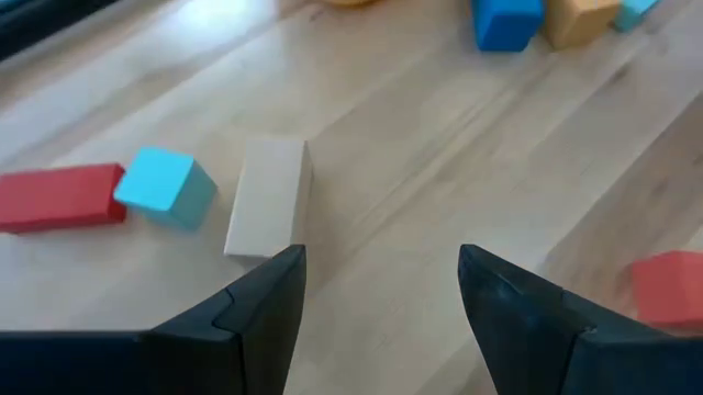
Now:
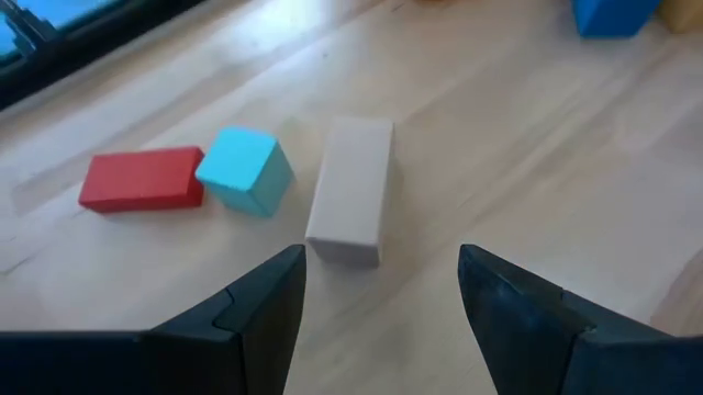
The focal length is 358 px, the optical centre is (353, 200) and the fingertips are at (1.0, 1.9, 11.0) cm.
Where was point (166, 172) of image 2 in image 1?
[84, 191]
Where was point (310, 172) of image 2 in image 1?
[232, 184]
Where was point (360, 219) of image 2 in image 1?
[274, 234]
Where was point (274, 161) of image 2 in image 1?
[192, 179]
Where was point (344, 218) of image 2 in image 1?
[259, 235]
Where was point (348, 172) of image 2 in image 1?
[263, 191]
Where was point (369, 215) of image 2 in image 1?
[282, 230]
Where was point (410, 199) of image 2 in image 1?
[327, 208]
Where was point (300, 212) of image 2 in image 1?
[222, 225]
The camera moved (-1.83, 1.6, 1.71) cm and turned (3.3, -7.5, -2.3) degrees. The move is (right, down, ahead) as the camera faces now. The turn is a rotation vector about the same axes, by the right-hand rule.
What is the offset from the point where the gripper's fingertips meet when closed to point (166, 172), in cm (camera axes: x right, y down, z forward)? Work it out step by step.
In image 1: (84, 191)
Lens distortion: small
With the camera's turn undone = (84, 191) rotated by (-3.3, 7.5, 2.3) degrees = (151, 203)
Shift in y = 203 - 172 = 31 px
Pixels from centre = 203 - 200 = 3 px
Depth = (focal length * move down - pixels from centre * move ahead) / shift = (358 * 1.6 - 3 * 1.71) / 31 = (572.8 - 5.13) / 31 = 567.67 / 31 = 18.3 cm
Right of the camera = (x - centre x) * depth / focal length = (166 - 353) * 18.3 / 358 = -9.6 cm
Down from the camera = (y - centre y) * depth / focal length = (172 - 200) * 18.3 / 358 = -1.4 cm
Offset = (right, down, depth) - fingertips = (-9.6, -1.4, 18.3) - (1.0, 1.9, 11.0) = (-10.6, -3.3, 7.3) cm
Between the fingers? no
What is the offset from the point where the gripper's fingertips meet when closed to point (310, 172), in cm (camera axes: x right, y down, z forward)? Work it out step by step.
In image 1: (232, 184)
Lens distortion: small
With the camera's turn undone = (232, 184) rotated by (-3.3, 7.5, 2.3) degrees = (283, 201)
Shift in y = 201 - 172 = 29 px
Pixels from centre = 201 - 200 = 1 px
Depth = (focal length * move down - pixels from centre * move ahead) / shift = (358 * 1.6 - 1 * 1.71) / 29 = (572.8 - 1.71) / 29 = 571.09 / 29 = 19.7 cm
Right of the camera = (x - centre x) * depth / focal length = (310 - 353) * 19.7 / 358 = -2.4 cm
Down from the camera = (y - centre y) * depth / focal length = (172 - 200) * 19.7 / 358 = -1.5 cm
Offset = (right, down, depth) - fingertips = (-2.4, -1.5, 19.7) - (1.0, 1.9, 11.0) = (-3.4, -3.4, 8.7) cm
Between the fingers? no
